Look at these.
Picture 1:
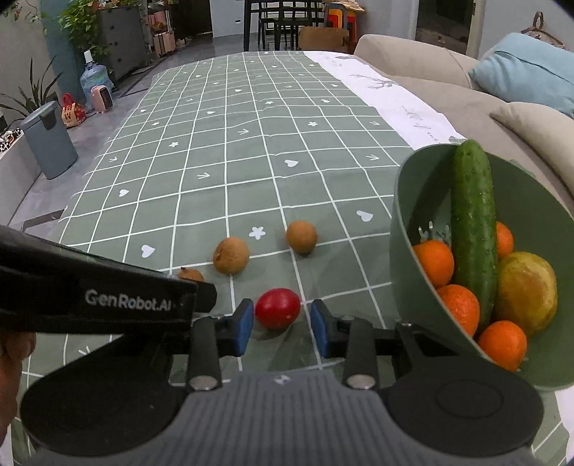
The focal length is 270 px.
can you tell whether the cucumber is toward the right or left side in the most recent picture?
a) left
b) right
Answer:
b) right
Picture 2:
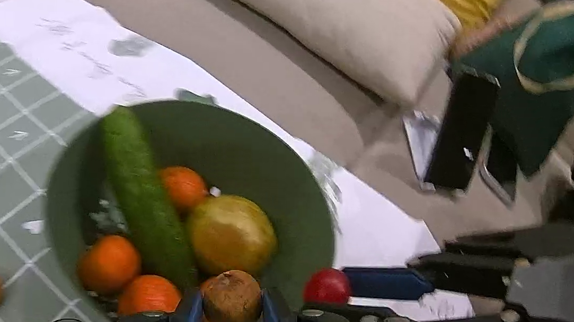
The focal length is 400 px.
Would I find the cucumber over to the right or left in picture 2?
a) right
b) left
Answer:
b) left
